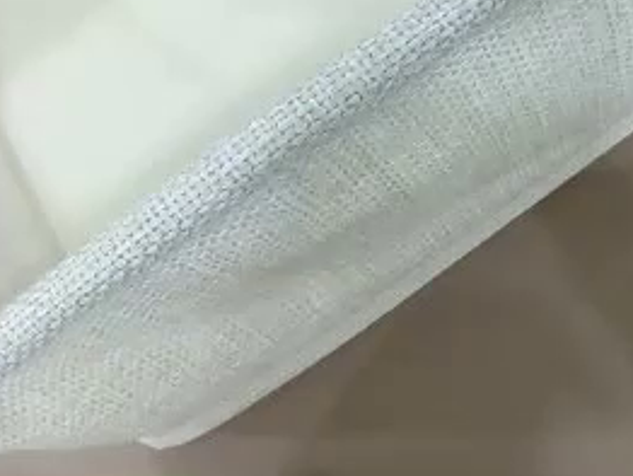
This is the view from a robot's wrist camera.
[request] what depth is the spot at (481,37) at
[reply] 4.6 inches.
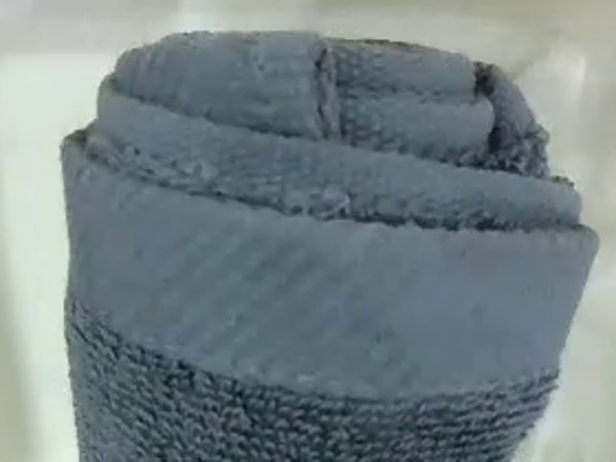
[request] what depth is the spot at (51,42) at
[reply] 7.9 inches.
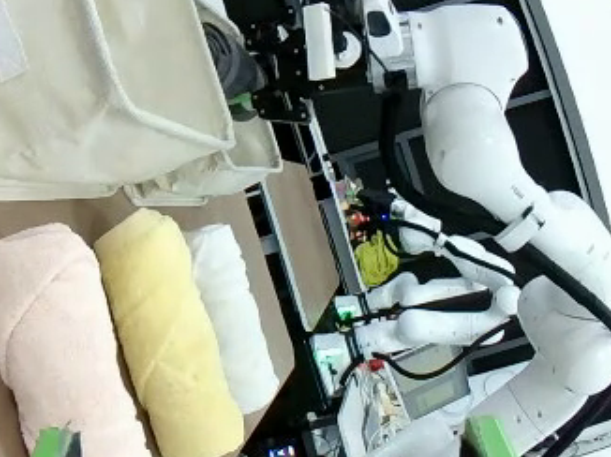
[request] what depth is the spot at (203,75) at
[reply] 24.9 inches.
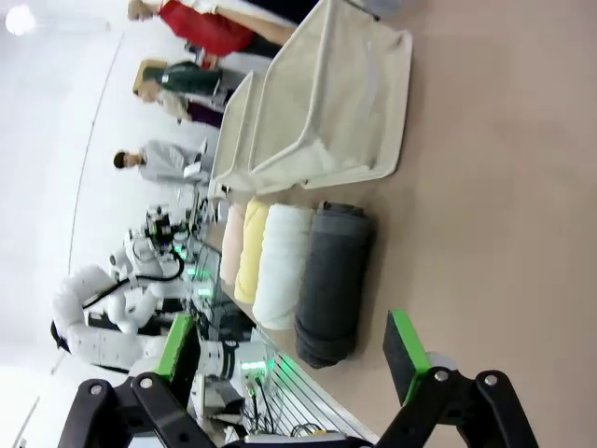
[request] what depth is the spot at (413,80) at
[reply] 15.7 inches.
